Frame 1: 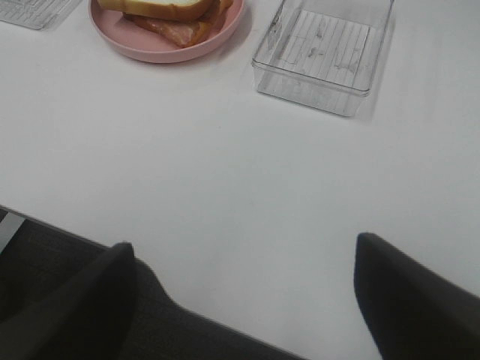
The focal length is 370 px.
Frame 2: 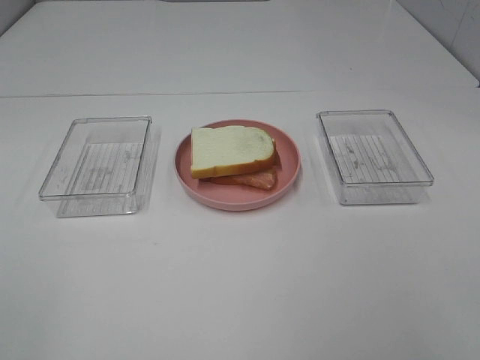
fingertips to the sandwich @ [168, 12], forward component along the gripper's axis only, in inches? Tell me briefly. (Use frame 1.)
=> 15.7 inches more.
